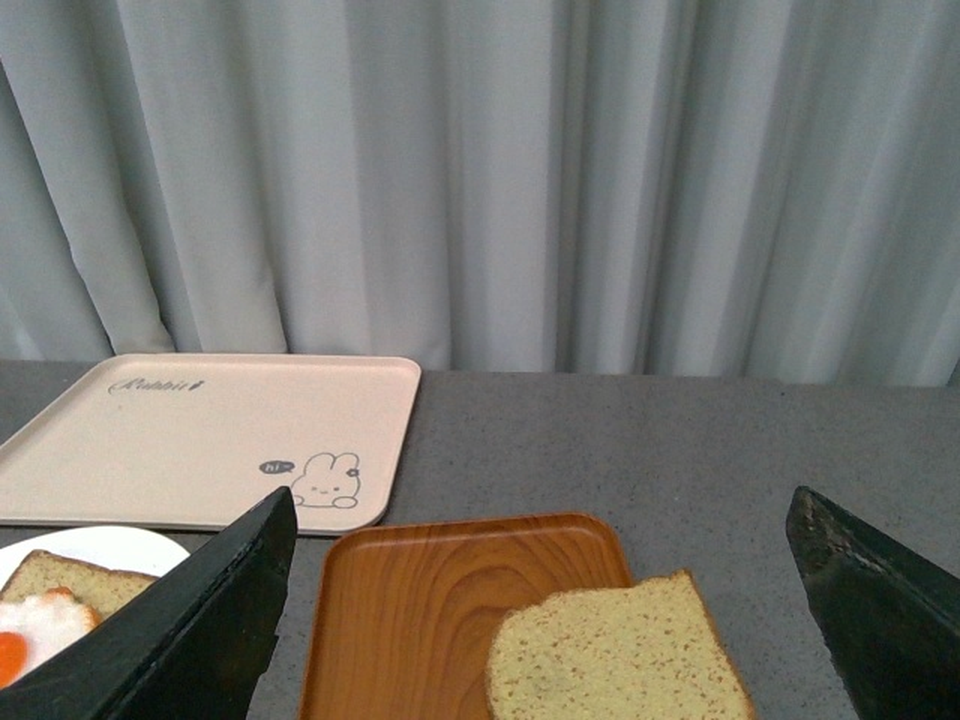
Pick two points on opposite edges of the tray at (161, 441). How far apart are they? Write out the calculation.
Physical size ~ 37.9 cm
Edges: (14, 436), (401, 447)
Size in the image = sqrt((401 - 14)**2 + (447 - 436)**2) = 387 px
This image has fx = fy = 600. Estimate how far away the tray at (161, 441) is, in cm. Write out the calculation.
Depth = focal length * physical size / size in the image = 600 * 37.9 / 387 = 58.8 cm
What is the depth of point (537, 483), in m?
0.529
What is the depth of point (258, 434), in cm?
59.2
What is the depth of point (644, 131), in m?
0.563
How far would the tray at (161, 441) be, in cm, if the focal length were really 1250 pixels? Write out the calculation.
Depth = focal length * physical size / size in the image = 1250 * 37.9 / 387 = 122.4 cm
